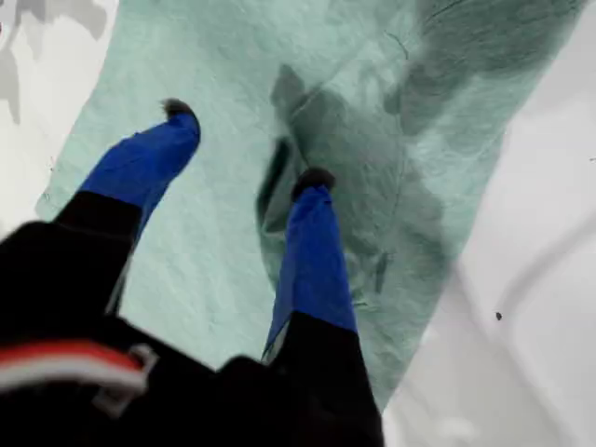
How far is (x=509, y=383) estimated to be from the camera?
0.21 meters

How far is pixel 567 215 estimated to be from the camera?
174 millimetres

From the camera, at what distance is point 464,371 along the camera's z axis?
0.723 feet

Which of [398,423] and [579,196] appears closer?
[579,196]

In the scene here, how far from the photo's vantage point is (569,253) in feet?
0.58

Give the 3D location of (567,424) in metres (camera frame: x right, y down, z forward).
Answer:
(0.118, 0.087, 0.200)

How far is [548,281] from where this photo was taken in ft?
0.61

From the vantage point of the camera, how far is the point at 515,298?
196 millimetres

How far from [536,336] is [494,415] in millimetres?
49

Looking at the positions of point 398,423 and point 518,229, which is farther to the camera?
point 398,423

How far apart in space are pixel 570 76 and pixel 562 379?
12.4 centimetres

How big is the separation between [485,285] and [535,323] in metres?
0.03

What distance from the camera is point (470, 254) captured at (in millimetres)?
200

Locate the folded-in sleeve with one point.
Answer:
[335,140]

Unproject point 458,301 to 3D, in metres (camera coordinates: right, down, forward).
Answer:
(0.075, 0.036, 0.211)

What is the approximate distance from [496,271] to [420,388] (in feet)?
0.26

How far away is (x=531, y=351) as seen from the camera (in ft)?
0.65
